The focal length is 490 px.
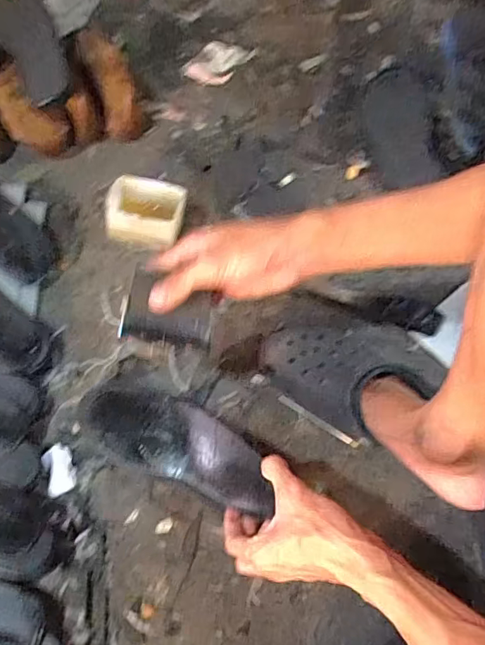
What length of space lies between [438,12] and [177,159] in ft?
1.46

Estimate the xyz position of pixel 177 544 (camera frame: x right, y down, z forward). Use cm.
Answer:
(-7.2, 24.4, 50.4)

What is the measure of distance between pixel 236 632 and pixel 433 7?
0.92 m

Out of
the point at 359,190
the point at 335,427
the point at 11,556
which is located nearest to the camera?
the point at 11,556

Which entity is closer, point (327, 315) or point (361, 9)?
point (327, 315)

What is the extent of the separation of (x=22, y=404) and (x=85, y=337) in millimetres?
122

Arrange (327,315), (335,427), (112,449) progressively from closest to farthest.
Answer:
(112,449) < (335,427) < (327,315)

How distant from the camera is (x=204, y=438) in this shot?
0.53 metres

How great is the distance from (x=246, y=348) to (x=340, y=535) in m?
0.30

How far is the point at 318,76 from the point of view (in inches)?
33.84

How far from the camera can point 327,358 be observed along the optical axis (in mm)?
595

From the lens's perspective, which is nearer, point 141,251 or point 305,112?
point 141,251

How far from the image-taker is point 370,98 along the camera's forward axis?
0.81m

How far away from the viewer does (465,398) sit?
42.4cm

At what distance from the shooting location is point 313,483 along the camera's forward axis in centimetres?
57.8

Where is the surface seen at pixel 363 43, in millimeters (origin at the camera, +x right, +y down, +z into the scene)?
(167, -406, 852)

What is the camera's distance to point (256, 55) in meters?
0.91

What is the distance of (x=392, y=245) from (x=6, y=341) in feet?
1.44

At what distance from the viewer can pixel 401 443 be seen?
513 mm

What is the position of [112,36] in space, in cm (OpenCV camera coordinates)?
(-22.9, -47.1, 88.2)

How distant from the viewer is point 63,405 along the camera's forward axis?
570 millimetres

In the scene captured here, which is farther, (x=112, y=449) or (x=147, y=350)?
(x=112, y=449)

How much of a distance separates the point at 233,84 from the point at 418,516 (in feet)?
2.31
